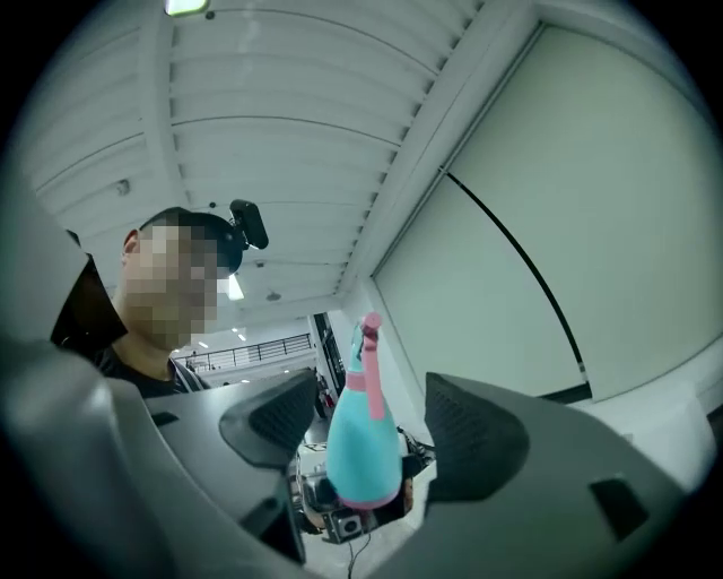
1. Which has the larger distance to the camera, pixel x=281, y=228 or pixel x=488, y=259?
pixel x=281, y=228
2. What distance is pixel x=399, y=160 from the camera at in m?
1.41
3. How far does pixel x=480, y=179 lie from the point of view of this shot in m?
1.06
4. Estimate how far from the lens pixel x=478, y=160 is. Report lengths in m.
1.02
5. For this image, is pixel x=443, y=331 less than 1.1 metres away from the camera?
No
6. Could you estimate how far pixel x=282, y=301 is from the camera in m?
3.09
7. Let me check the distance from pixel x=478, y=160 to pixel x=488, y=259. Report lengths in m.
0.82
